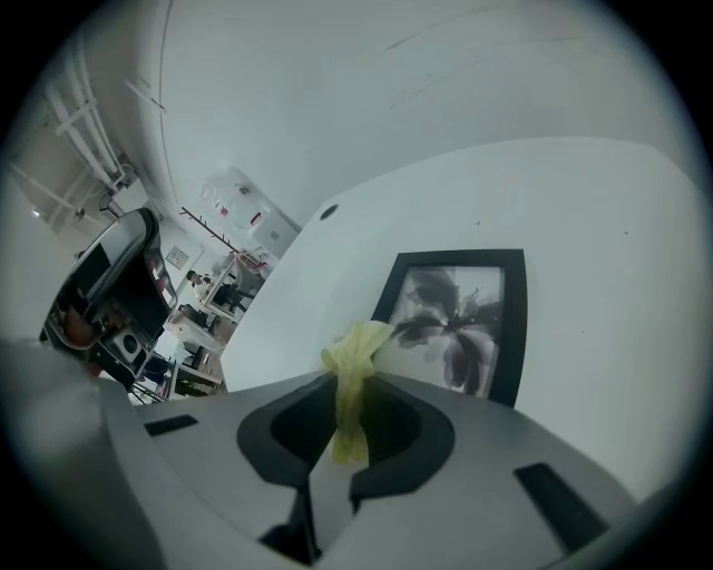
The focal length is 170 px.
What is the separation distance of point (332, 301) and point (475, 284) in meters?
0.166

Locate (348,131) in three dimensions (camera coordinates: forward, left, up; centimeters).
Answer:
(51.8, 2.0, 59.4)

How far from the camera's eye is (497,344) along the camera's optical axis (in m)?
0.084

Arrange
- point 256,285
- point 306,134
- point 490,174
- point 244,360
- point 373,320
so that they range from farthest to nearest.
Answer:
point 256,285, point 306,134, point 244,360, point 490,174, point 373,320

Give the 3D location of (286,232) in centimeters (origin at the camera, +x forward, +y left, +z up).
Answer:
(122.2, 51.4, 41.1)

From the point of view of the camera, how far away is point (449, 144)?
1.376ft

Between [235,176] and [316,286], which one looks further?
[235,176]

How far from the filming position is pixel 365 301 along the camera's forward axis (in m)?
0.188

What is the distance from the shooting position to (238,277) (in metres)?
1.541

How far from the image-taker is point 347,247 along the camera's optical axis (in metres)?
0.284

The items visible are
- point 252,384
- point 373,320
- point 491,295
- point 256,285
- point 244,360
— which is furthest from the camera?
point 256,285

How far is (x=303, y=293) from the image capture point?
283mm

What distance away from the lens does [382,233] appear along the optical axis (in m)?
0.245

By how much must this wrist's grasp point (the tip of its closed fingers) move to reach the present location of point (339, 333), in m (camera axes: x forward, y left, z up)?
(0.077, 0.009, -0.001)

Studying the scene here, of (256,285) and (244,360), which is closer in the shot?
(244,360)

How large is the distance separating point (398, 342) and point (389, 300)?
4.1 cm

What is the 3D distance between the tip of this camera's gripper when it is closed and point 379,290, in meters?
0.099

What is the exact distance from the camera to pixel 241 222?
1050 mm

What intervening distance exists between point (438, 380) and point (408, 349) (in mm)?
32

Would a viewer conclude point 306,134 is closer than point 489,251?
No

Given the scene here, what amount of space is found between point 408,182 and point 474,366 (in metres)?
0.335

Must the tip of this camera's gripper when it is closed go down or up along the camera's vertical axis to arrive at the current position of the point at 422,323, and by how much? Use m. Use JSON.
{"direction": "up", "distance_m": 0.023}

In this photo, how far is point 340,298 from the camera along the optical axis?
8.52 inches

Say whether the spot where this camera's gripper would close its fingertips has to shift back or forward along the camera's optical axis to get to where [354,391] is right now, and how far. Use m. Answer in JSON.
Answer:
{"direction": "back", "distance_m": 0.019}

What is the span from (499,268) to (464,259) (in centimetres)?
3.0

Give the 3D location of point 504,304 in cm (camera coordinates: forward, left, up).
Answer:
(9.2, -10.3, -1.3)

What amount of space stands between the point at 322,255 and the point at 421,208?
7.69 inches
